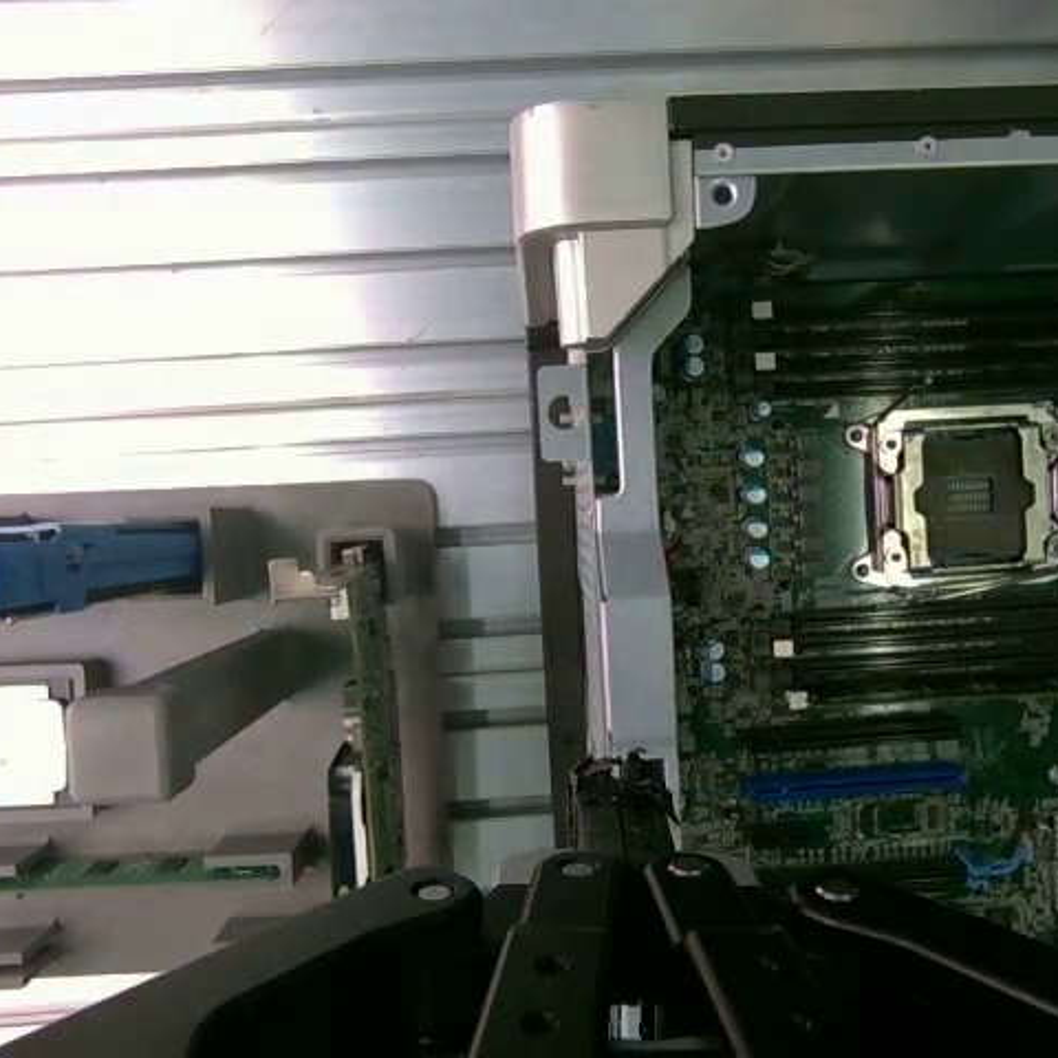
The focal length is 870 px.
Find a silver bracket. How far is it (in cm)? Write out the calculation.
Pixel: (565, 428)
Edge pixels: (560, 367), (566, 462)
Apparent size = √((566 − 560)² + (462 − 367)²) = 95 px
True size ≈ 2.4 cm
Distance = focal length × true size ÷ apparent size = 870 × 2.4 ÷ 95 = 22.0 cm
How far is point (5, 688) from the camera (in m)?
0.351
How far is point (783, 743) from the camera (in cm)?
36.0
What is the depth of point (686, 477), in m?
0.357
